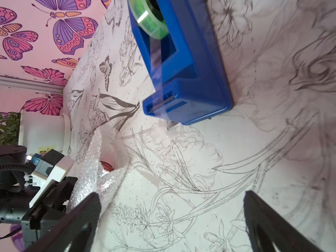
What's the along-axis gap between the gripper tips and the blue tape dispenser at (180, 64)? 2.5 in
